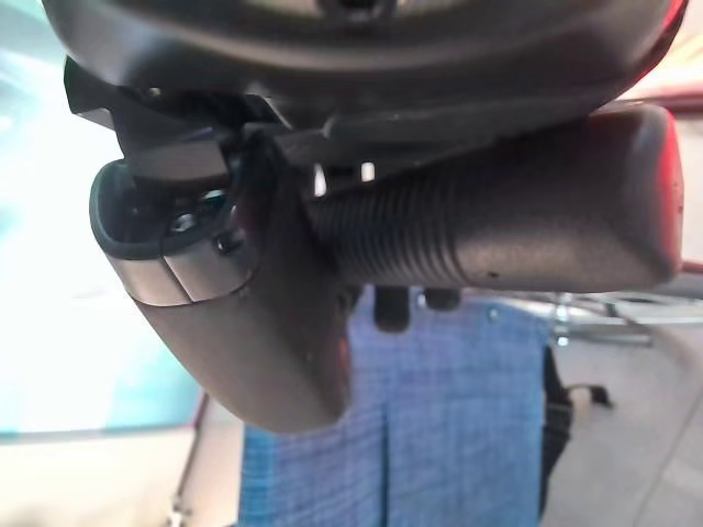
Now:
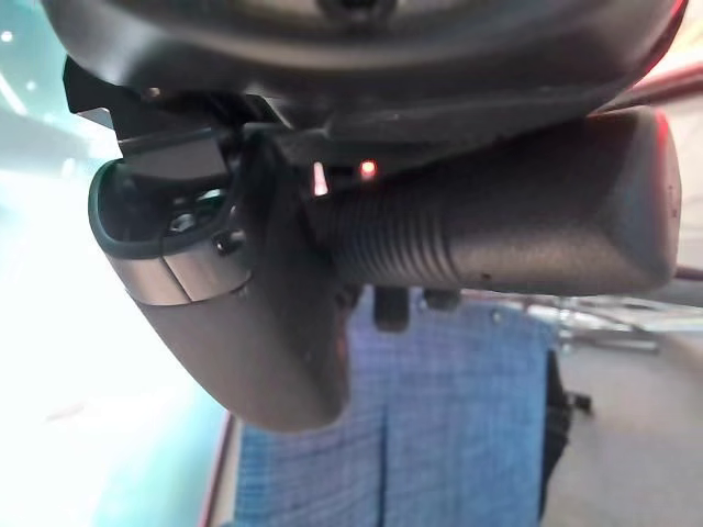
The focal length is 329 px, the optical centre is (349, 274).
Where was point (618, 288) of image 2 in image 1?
on the gripper
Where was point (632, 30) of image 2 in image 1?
on the gripper
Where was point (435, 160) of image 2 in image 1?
on the gripper
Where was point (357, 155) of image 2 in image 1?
on the gripper
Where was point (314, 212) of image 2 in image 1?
on the gripper
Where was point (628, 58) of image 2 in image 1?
on the gripper
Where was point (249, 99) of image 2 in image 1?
on the gripper
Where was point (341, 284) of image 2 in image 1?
on the gripper
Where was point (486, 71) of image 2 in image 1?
on the gripper
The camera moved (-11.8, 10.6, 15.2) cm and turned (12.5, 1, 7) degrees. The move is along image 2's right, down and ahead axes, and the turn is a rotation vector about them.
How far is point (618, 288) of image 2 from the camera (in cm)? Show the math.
Match in image 1: it moves with the camera, so can't triangulate
Depth by eye ≈ 4.9 cm
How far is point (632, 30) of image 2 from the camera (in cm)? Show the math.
Match in image 1: it moves with the camera, so can't triangulate
Depth by eye ≈ 3.7 cm
